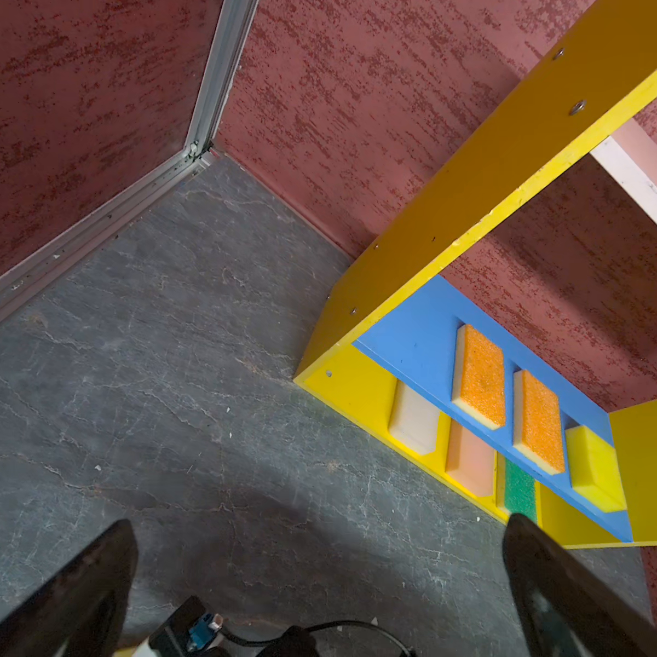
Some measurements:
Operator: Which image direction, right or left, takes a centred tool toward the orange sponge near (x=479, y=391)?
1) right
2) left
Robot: 1
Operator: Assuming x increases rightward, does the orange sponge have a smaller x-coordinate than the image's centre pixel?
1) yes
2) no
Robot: 2
